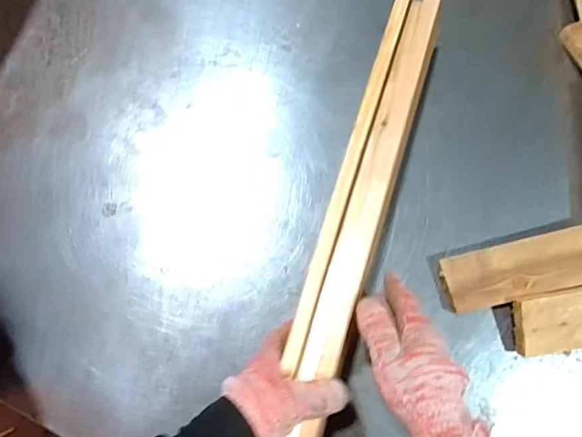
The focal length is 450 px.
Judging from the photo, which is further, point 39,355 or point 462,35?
point 462,35

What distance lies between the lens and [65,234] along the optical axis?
0.493 m

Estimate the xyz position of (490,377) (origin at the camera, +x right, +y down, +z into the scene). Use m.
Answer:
(0.212, 0.172, 0.485)

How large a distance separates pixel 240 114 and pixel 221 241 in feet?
0.488

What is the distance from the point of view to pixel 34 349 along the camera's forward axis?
18.27 inches

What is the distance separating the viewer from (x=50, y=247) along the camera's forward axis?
487 millimetres

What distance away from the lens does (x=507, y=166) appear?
1.750 ft

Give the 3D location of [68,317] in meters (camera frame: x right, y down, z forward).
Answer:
(-0.252, 0.111, 0.478)

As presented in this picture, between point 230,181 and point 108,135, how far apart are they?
0.152 m

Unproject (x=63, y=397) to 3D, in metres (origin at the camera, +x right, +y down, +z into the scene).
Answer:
(-0.252, 0.197, 0.457)

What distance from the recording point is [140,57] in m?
0.540

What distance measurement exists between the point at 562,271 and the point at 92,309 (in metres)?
0.506

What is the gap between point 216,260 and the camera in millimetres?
504

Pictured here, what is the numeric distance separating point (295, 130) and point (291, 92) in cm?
4.5

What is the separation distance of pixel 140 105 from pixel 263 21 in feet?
0.569

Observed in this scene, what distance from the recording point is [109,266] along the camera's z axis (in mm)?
494

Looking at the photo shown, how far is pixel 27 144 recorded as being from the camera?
20.16 inches

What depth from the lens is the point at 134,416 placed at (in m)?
0.455

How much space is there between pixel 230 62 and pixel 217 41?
3.0 centimetres

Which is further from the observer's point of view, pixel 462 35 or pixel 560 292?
pixel 462 35
